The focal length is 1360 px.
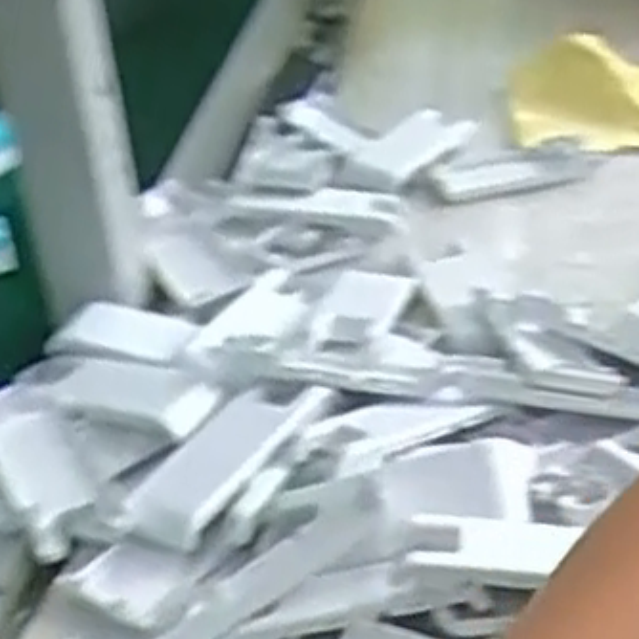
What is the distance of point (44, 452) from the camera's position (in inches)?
22.94

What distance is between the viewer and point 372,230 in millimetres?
743

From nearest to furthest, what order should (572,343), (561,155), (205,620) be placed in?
(205,620) < (572,343) < (561,155)

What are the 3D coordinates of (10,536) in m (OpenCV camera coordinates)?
(-0.127, 0.089, 0.558)

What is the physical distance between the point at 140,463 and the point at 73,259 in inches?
5.39

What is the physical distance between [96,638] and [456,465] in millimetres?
151

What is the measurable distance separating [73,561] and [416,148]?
1.318 feet

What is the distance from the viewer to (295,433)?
572 mm

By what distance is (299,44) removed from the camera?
1035 mm

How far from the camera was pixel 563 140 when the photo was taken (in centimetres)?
84.3

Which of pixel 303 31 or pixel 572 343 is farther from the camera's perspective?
pixel 303 31

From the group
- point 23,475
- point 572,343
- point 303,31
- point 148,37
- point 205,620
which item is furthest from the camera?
point 148,37

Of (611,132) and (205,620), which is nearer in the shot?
(205,620)

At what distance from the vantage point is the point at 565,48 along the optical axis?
35.29 inches

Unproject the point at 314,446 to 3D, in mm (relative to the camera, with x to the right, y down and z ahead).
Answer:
(-2, 54, 572)

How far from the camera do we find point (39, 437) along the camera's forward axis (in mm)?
593

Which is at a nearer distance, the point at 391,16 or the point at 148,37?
the point at 391,16

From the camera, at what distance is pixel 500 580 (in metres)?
0.473

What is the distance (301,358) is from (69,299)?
14.0 centimetres

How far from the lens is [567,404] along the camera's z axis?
1.937 feet

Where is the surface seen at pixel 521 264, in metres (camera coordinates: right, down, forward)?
(0.107, -0.029, 0.721)

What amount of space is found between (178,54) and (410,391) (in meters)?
0.914

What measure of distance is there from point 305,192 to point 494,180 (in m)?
0.121
